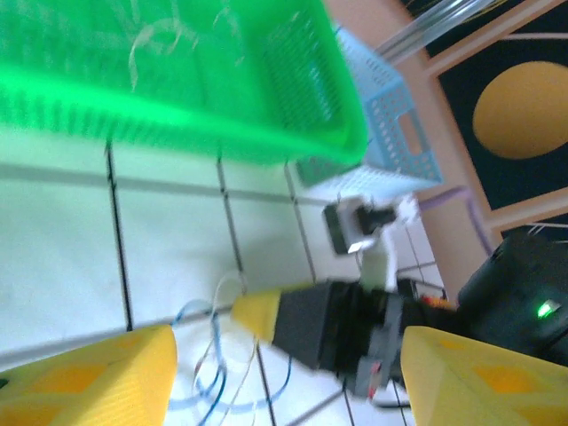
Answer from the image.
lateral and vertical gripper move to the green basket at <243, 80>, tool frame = left by 5 centimeters, up by 3 centimeters
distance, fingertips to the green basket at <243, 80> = 35 centimeters
